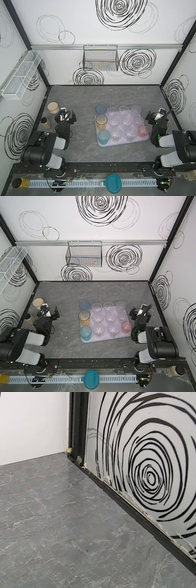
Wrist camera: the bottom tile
The point at 64,582 is how far from the camera? Answer in a sentence.
From where the picture was taken, the point at 64,582 is about 235 millimeters away.
Range to the point at 153,399? Answer in a sentence.
In camera coordinates, the point at 153,399 has a depth of 367 millimeters.
Give me the range from the camera to the point at 56,494. Answer in a sentence.
The image puts the point at 56,494 at a depth of 371 millimeters.
